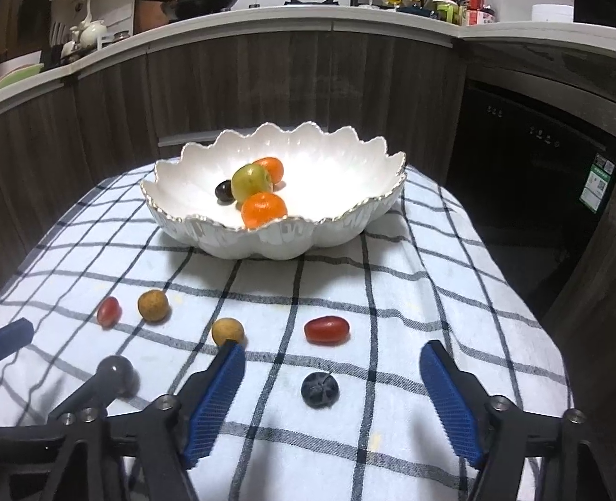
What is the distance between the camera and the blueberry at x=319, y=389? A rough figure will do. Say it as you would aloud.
one hundred fifty-one millimetres
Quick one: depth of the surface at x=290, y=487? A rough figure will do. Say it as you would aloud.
one hundred fourteen millimetres
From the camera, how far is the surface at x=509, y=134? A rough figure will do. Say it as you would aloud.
four hundred ninety-five millimetres
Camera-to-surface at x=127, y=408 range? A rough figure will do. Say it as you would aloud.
one hundred forty-four millimetres
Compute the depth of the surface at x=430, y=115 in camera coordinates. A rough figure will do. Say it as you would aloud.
seven hundred eighty-eight millimetres
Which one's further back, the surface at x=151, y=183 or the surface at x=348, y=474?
the surface at x=151, y=183
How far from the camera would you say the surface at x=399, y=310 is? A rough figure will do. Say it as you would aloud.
two hundred seven millimetres
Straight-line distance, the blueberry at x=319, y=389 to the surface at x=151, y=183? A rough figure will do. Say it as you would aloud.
two hundred sixty-one millimetres
